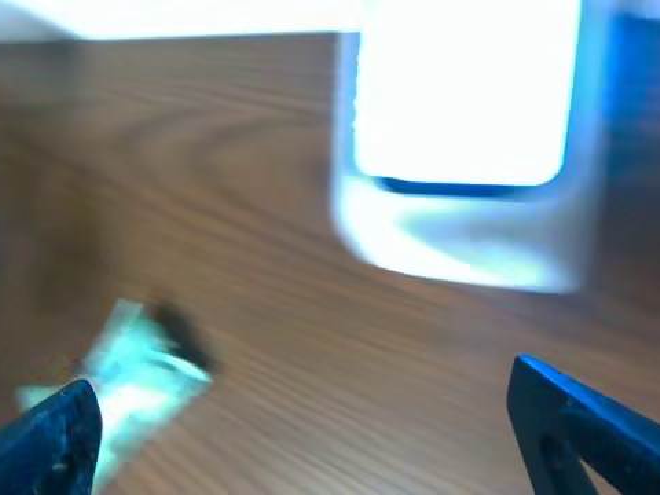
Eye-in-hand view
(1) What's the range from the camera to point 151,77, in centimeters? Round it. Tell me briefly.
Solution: Close to 38 cm.
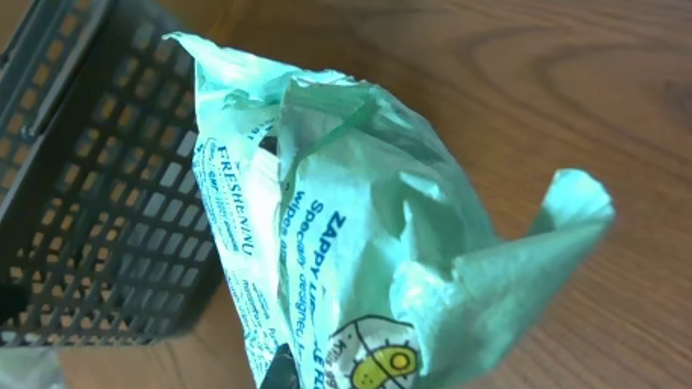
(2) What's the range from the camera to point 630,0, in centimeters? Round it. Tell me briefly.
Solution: Close to 41 cm.
